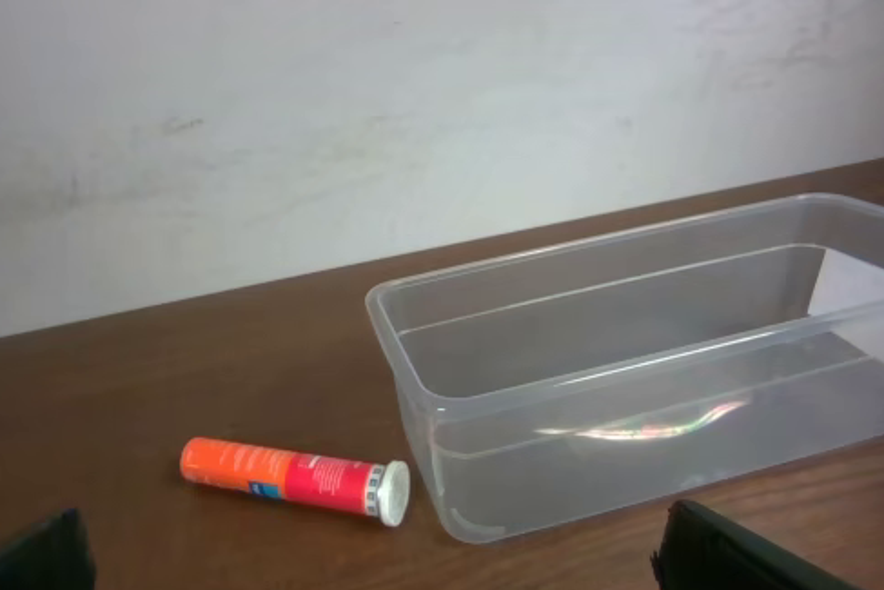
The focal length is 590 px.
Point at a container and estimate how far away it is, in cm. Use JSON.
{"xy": [630, 363], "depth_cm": 26.5}
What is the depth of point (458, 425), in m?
0.260
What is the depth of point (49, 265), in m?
0.588
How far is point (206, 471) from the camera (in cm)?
35.1
